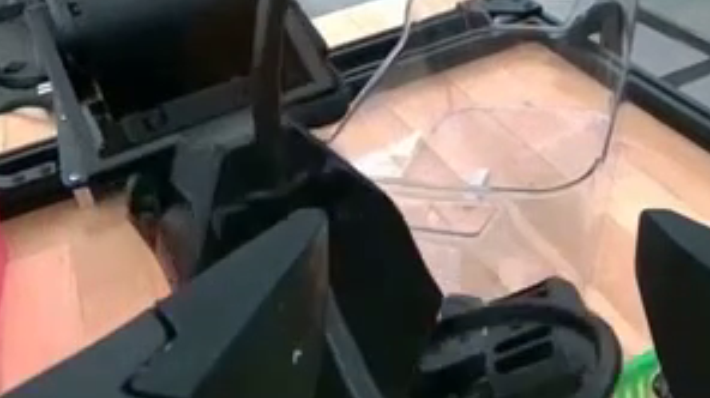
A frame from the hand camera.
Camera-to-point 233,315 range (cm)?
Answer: Measured from the camera, point 233,315 is 7.4 cm away.
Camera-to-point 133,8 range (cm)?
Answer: Measured from the camera, point 133,8 is 23.6 cm away.
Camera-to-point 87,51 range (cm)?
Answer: Measured from the camera, point 87,51 is 23.5 cm away.
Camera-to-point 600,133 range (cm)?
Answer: Measured from the camera, point 600,133 is 57.2 cm away.
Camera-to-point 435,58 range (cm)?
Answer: Measured from the camera, point 435,58 is 68.9 cm away.
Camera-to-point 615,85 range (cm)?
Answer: Measured from the camera, point 615,85 is 61.0 cm away.
